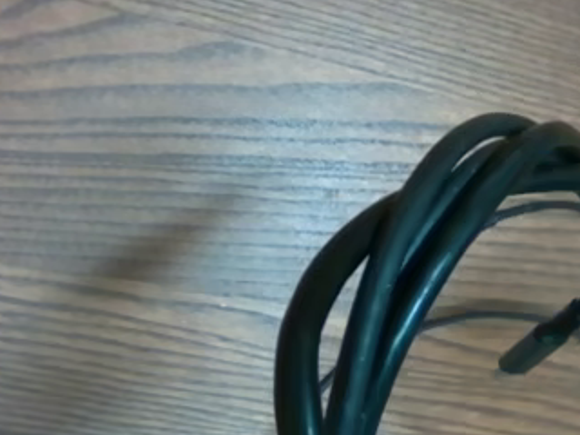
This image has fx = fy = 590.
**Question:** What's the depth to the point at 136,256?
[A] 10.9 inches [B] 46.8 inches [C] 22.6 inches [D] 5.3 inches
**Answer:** [A] 10.9 inches

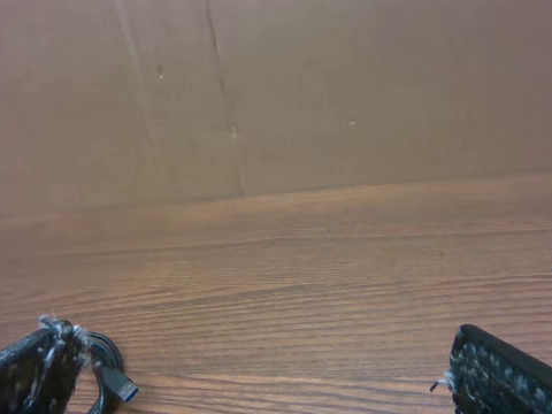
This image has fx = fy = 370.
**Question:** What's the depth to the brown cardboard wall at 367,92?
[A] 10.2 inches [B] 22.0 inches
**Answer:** [B] 22.0 inches

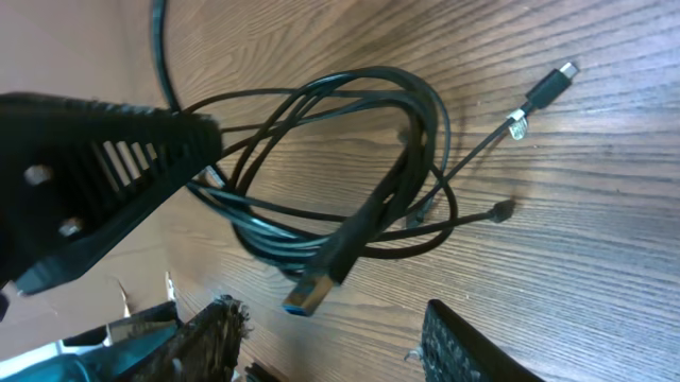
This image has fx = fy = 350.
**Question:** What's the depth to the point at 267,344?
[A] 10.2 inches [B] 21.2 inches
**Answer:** [B] 21.2 inches

